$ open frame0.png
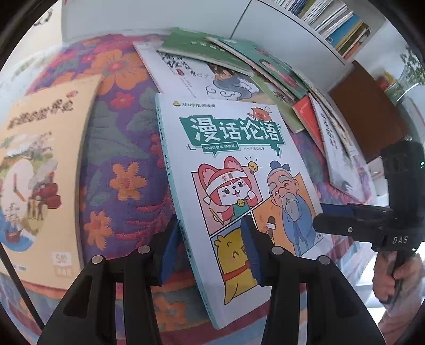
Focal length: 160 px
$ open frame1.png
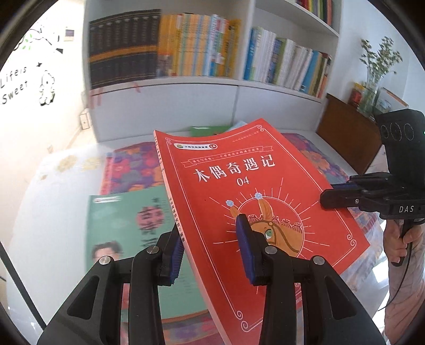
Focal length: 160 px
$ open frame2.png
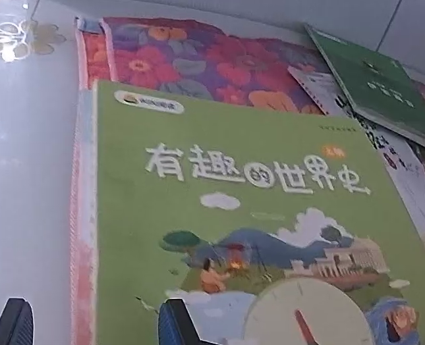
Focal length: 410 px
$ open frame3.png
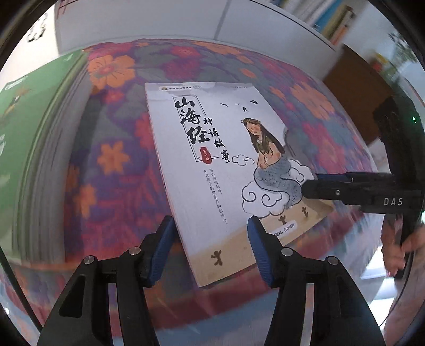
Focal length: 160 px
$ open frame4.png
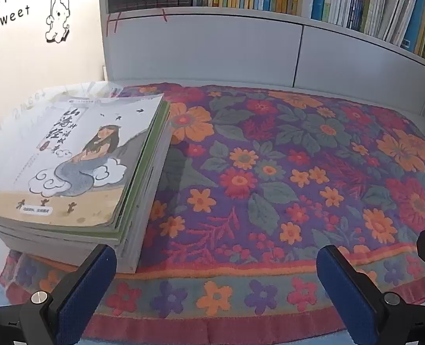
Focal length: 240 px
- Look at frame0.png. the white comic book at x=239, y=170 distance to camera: 15.0 cm
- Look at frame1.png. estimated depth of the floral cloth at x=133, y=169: 36.3 cm
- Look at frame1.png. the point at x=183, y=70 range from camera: 44.5 cm
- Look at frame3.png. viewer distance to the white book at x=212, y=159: 15.2 cm
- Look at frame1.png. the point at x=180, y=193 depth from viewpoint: 12.7 cm
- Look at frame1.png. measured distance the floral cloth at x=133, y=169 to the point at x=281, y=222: 34.4 cm
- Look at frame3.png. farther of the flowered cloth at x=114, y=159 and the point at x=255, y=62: The point at x=255, y=62
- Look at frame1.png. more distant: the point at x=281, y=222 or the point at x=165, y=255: The point at x=281, y=222
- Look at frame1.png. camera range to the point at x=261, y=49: 44.6 cm
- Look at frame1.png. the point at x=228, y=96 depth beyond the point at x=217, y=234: 39.7 cm
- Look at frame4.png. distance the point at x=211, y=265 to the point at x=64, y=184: 14.8 cm
